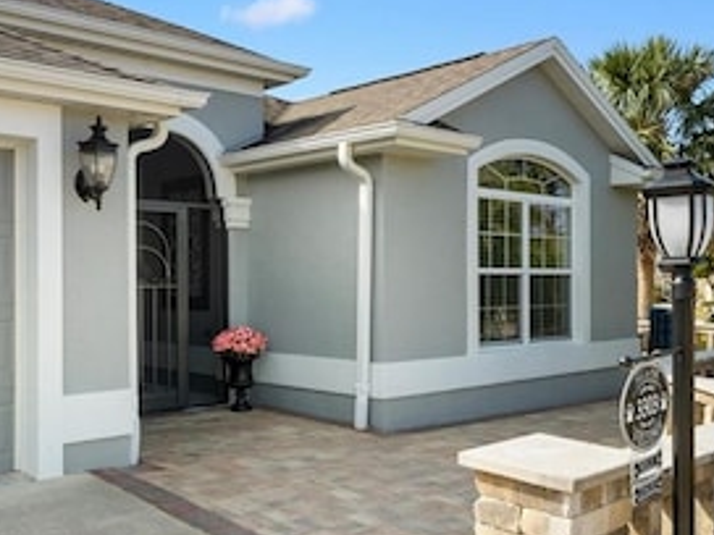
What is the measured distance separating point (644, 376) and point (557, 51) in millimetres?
7631

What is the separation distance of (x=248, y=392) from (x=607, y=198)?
588 cm

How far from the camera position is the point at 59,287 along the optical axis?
6.35 m

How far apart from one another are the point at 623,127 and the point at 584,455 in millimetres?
8787

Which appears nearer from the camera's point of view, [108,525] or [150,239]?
[108,525]

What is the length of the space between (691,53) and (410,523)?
13871mm

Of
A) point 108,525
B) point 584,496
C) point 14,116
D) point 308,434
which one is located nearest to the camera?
point 584,496

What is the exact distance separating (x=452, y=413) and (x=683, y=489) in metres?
5.88

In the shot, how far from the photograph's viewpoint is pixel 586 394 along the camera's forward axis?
10.9m

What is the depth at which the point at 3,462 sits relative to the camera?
252 inches

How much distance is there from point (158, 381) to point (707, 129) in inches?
482

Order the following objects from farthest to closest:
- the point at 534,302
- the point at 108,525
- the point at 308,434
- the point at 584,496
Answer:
1. the point at 534,302
2. the point at 308,434
3. the point at 108,525
4. the point at 584,496

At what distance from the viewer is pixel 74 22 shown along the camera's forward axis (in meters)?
9.33

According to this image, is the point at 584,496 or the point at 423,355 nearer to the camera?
the point at 584,496

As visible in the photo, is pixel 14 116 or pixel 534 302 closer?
pixel 14 116

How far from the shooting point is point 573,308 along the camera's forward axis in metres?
10.8

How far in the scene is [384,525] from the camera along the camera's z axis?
5.30 metres

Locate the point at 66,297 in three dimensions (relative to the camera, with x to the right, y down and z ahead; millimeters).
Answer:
(-2420, 259, 6420)

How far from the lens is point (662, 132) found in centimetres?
1602

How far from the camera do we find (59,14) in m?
9.22

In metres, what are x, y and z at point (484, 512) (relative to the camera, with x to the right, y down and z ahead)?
(0.54, 1.05, 3.26)

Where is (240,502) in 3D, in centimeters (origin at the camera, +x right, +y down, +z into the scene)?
(-89, 180, 582)

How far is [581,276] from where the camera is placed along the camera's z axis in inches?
428
